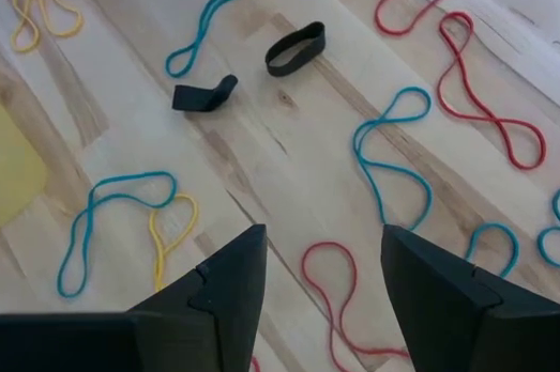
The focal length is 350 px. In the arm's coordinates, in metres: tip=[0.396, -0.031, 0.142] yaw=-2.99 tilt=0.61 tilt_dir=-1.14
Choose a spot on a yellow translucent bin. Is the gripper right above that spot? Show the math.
Yellow translucent bin: pixel (0, 165)
Going straight down, the gripper lands at: (351, 256)
Offset right in the picture ≈ -0.250 m
Offset up in the picture ≈ 0.065 m
Picture right, in the arm's axes = (cos(yaw), sin(yaw)) = (cos(-2.99), sin(-2.99)) = (-0.989, -0.151)
Picture up, in the arm's axes = (-sin(yaw), cos(yaw)) = (0.151, -0.989)
Move = offset right × picture right + offset up × picture up = -0.250 × (-0.989, -0.151) + 0.065 × (0.151, -0.989) = (0.257, -0.027) m
Target = tip + move = (0.396, -0.031) + (0.257, -0.027) = (0.653, -0.058) m
Length of the move = √(0.257² + (-0.027)²) = 0.258 m
Lined up (within 0.02 m)? 0.258 ≥ 0.02, so no
